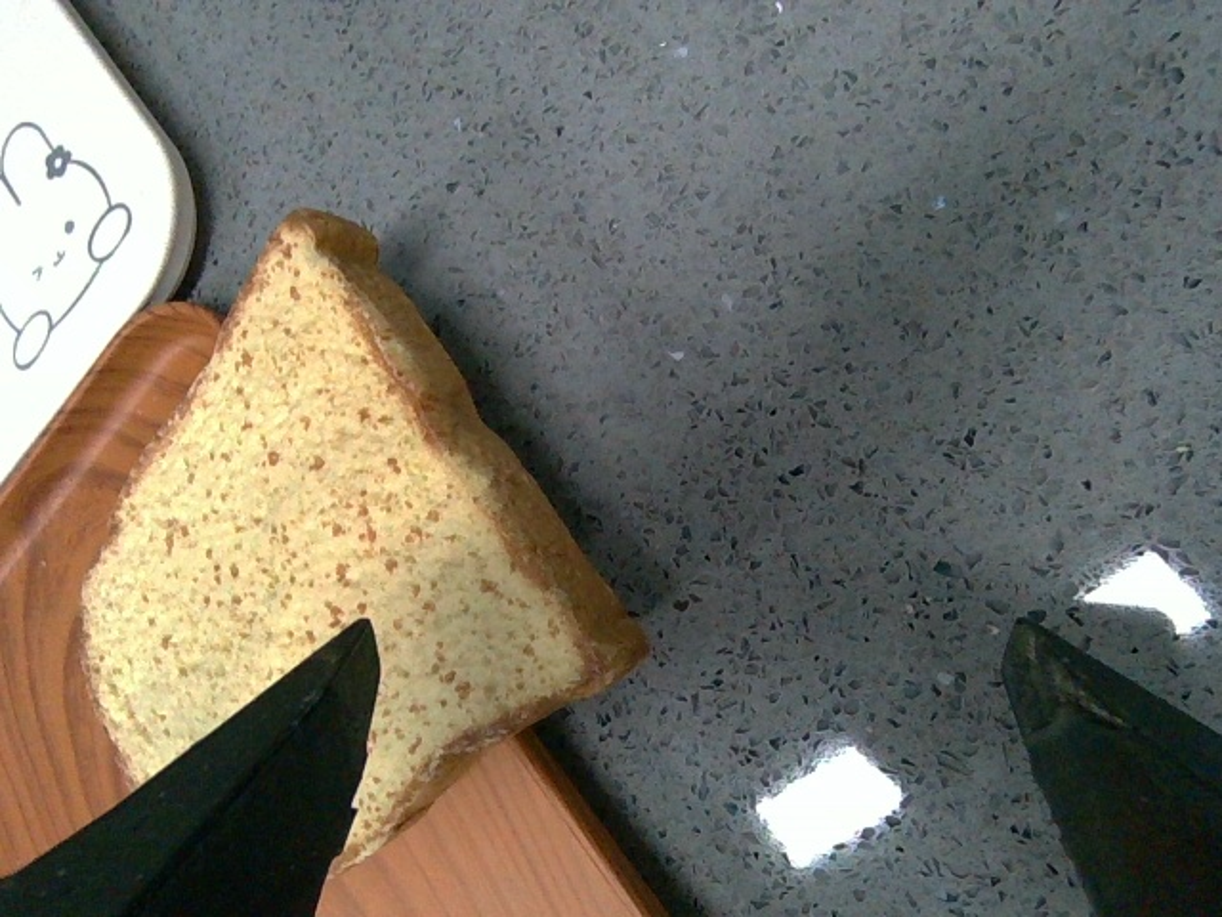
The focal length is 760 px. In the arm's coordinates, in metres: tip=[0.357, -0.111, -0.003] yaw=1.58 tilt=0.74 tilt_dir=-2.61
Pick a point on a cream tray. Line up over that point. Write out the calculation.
Cream tray: at (77, 213)
Where the gripper would land: (769, 607)
Error right in the image ≈ -0.215 m
Error up in the image ≈ 0.113 m
Image right, in the arm's axes = (cos(yaw), sin(yaw)) = (cos(1.58), sin(1.58)) = (-0.009, 1.000)
Image up, in the arm's axes = (-sin(yaw), cos(yaw)) = (-1.000, -0.009)
Move = error right × image right + error up × image up = -0.215 × (-0.009, 1.000) + 0.113 × (-1.000, -0.009) = (-0.111, -0.216) m
Target = tip + move = (0.357, -0.111) + (-0.111, -0.216) = (0.246, -0.327) m
Distance to move = √((-0.111)² + (-0.216)²) = 0.243 m
Already lined up (within 0.02 m)? 0.243 ≥ 0.02, so no
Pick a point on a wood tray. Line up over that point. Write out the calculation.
Wood tray: at (46, 597)
Where the gripper would land: (769, 607)
Error right in the image ≈ -0.221 m
Error up in the image ≈ -0.008 m
Image right, in the arm's axes = (cos(yaw), sin(yaw)) = (cos(1.58), sin(1.58)) = (-0.009, 1.000)
Image up, in the arm's axes = (-sin(yaw), cos(yaw)) = (-1.000, -0.009)
Move = error right × image right + error up × image up = -0.221 × (-0.009, 1.000) + (-0.008) × (-1.000, -0.009) = (0.010, -0.221) m
Target = tip + move = (0.357, -0.111) + (0.010, -0.221) = (0.367, -0.332) m
Distance to move = √(0.010² + (-0.221)²) = 0.221 m
Already lined up (within 0.02 m)? 0.221 ≥ 0.02, so no
